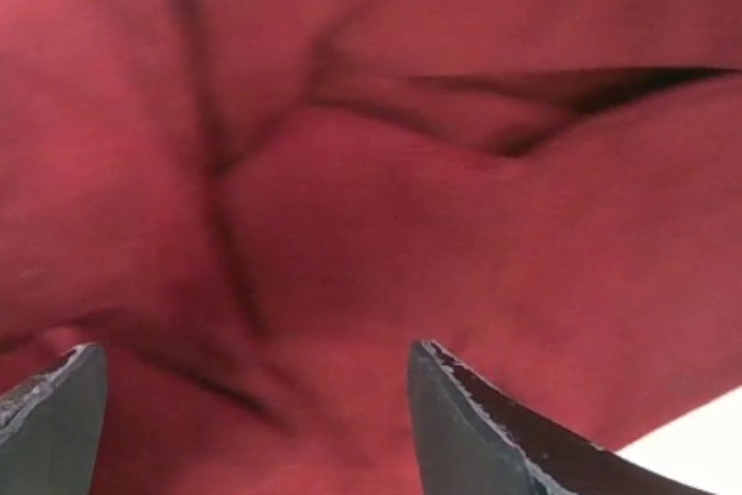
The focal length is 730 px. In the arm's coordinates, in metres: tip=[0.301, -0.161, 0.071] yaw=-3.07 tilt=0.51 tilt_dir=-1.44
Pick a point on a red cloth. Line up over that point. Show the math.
Red cloth: pixel (349, 69)
Going straight down, the gripper lands at: (270, 268)
Gap right in the image: about 0.019 m
Gap up in the image: about 0.052 m
Image right, in the arm's axes = (cos(yaw), sin(yaw)) = (cos(-3.07), sin(-3.07)) = (-0.997, -0.072)
Image up, in the arm's axes = (-sin(yaw), cos(yaw)) = (0.072, -0.997)
Move = gap right * image right + gap up * image up = 0.019 * (-0.997, -0.072) + 0.052 * (0.072, -0.997) = (-0.015, -0.053) m
New position = tip + move = (0.301, -0.161) + (-0.015, -0.053) = (0.286, -0.214) m
Length of the move = sqrt((-0.015)^2 + (-0.053)^2) = 0.055 m
Lined up already (within 0.02 m)? 0.055 >= 0.02, so no
